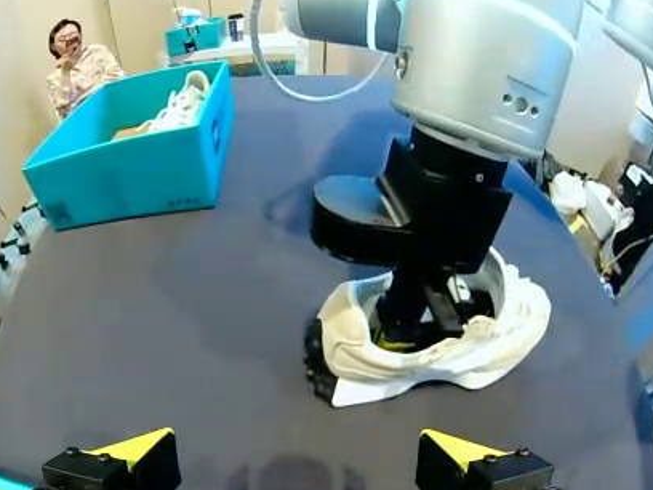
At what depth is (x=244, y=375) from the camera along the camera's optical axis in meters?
0.312

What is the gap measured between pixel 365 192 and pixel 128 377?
0.986 feet

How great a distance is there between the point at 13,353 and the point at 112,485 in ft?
1.457

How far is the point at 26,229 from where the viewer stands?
1.582m

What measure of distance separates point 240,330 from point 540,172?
2.462 metres

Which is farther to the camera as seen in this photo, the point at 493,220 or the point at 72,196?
the point at 72,196

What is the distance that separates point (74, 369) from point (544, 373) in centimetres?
56.7

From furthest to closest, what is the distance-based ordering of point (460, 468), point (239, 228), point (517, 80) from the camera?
point (239, 228), point (517, 80), point (460, 468)

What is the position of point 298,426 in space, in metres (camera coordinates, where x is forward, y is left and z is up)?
(0.280, 0.024, -0.167)

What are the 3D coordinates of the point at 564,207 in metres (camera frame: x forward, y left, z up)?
(1.972, -1.681, 0.350)

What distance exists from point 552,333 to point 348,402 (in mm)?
303

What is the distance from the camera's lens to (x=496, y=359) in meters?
0.292

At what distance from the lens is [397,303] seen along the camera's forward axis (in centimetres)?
25.1

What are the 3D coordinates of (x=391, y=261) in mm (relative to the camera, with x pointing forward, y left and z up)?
(199, -38, -9)

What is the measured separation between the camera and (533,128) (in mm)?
140

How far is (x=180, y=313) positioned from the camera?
0.358 meters

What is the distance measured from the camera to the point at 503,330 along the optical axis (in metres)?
0.284

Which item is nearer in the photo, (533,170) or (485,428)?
(485,428)

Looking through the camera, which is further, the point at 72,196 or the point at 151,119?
the point at 151,119

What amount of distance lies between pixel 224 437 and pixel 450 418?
0.737ft

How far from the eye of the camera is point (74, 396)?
0.269 metres

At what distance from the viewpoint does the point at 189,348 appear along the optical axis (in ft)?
1.075

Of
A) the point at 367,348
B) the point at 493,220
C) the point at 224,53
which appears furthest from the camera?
the point at 224,53
